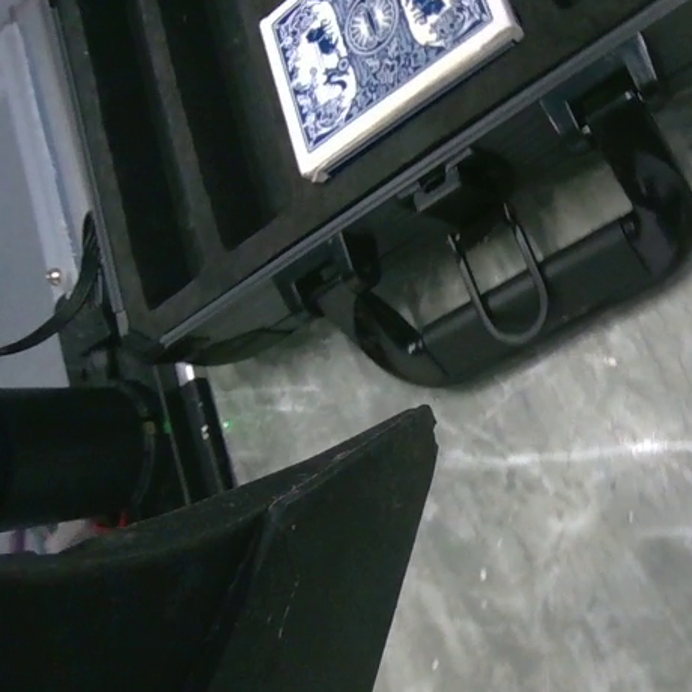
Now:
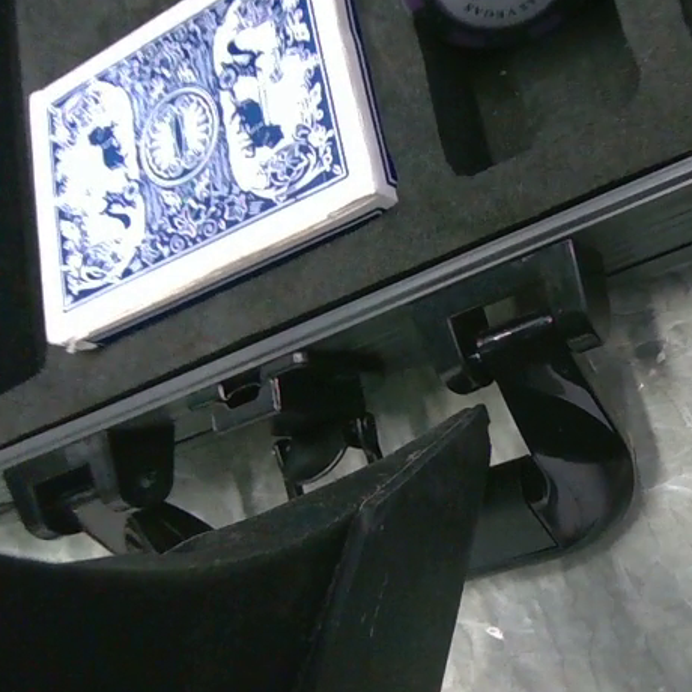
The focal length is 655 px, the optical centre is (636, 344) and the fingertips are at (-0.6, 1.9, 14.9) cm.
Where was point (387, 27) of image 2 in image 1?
out of view
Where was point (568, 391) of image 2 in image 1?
[651, 150]
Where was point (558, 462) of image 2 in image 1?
[650, 213]
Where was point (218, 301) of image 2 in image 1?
[410, 126]
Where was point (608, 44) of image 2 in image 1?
out of view
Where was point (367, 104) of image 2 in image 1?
out of view
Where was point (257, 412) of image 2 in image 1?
[446, 191]
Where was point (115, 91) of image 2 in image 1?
[321, 3]
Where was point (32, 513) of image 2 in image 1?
[296, 302]
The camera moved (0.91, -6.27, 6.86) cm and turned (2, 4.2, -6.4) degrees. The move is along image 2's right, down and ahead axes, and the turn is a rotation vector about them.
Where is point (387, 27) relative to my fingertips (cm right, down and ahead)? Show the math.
Same point in image 1: out of view, so can't triangulate
Depth: about 13.3 cm
Right of the camera = (x - centre x) * depth / focal length = (387 - 636) * 13.3 / 655 = -5.1 cm
Down from the camera = (y - centre y) * depth / focal length = (27 - 344) * 13.3 / 655 = -6.4 cm
Offset = (right, down, depth) - fingertips = (-5.1, -6.4, 13.3) - (-0.6, 1.9, 14.9) = (-4.5, -8.3, -1.6) cm
Is that point where the fingertips would close? no
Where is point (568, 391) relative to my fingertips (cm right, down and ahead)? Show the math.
Same point in image 1: (651, 150)
Lens distortion: small
Corrected for the turn = (651, 150) rotated by (-2, -4.2, 6.4) degrees = (623, 175)
Parallax in y = 175 - 391 = -216 px
Pixels from centre = 175 - 344 = -169 px
Depth = (focal length * move down - pixels from centre * move ahead) / parallax = (655 * (-6.27) - (-169) * 6.86) / (-216) = (-4106.85 - (-1159.34)) / (-216) = -2947.51 / (-216) = 13.6 cm
Right of the camera = (x - centre x) * depth / focal length = (568 - 636) * 13.6 / 655 = -1.4 cm
Down from the camera = (y - centre y) * depth / focal length = (391 - 344) * 13.6 / 655 = 1.0 cm
Offset = (right, down, depth) - fingertips = (-1.4, 1.0, 13.6) - (-0.6, 1.9, 14.9) = (-0.8, -0.9, -1.3) cm
Is that point where the fingertips would close? maybe
